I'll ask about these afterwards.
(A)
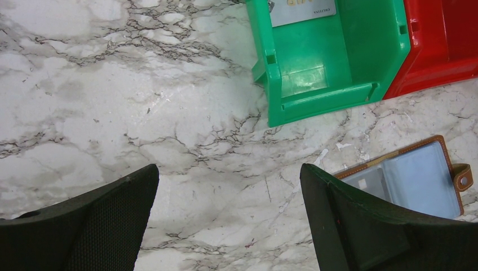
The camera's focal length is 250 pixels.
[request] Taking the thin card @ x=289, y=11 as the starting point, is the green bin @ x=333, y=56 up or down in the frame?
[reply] down
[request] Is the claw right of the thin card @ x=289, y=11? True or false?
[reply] False.
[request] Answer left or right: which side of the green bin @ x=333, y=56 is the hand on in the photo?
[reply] left
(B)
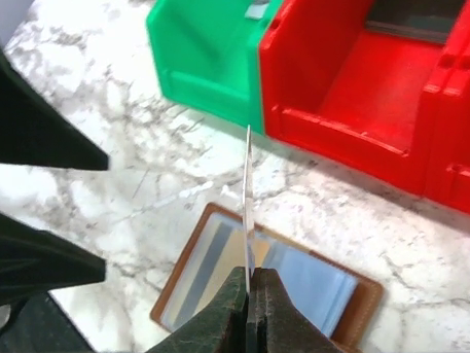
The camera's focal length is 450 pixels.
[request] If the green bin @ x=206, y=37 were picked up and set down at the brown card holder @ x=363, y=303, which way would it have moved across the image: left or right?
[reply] right
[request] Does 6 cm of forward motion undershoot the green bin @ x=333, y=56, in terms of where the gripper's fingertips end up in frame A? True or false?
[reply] True.
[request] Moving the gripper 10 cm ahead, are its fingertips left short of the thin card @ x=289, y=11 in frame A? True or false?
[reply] True.
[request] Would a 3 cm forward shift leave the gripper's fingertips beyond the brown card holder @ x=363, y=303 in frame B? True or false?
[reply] False.
